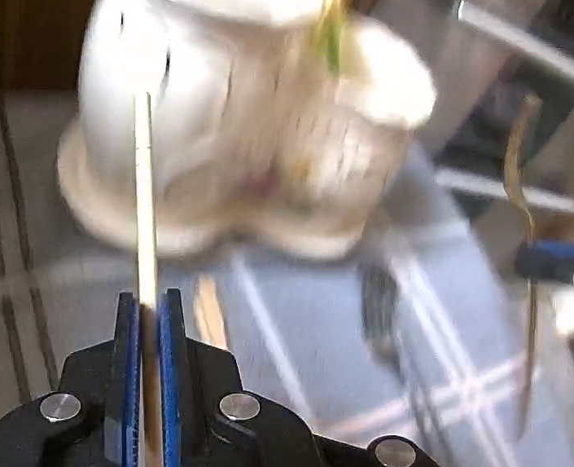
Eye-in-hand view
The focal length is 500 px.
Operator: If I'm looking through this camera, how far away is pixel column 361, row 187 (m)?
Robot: 0.25 m.
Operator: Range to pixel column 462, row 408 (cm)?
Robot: 30 cm.
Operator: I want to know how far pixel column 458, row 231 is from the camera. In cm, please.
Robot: 40 cm.
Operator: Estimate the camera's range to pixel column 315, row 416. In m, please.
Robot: 0.25 m.
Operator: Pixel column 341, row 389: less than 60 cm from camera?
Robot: Yep.
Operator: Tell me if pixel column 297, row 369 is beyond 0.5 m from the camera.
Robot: Nope.
